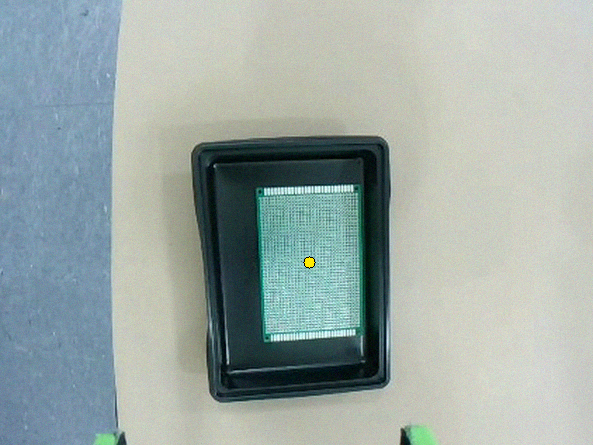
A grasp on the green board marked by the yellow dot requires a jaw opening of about 7.9 centimeters.
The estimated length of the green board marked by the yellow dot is 12.0 centimeters.
